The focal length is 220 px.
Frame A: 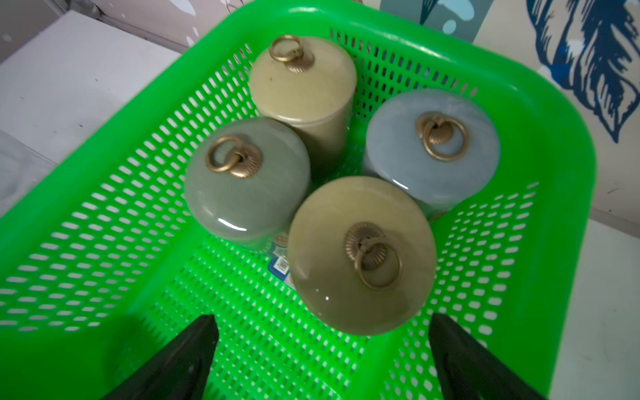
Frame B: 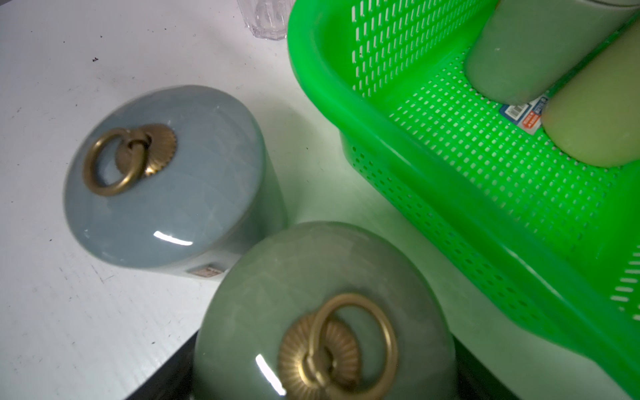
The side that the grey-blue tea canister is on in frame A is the right.
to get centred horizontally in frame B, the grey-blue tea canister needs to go right.
